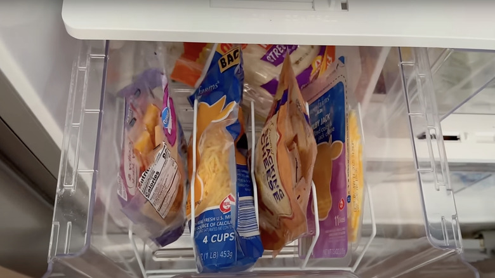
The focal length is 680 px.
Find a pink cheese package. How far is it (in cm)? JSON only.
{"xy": [329, 165], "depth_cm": 72.2}
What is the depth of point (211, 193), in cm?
68.1
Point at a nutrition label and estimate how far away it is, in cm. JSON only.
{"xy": [161, 182], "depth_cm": 67.4}
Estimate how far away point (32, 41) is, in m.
0.61
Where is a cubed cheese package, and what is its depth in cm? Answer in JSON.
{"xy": [152, 162], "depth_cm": 67.3}
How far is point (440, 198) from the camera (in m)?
0.67
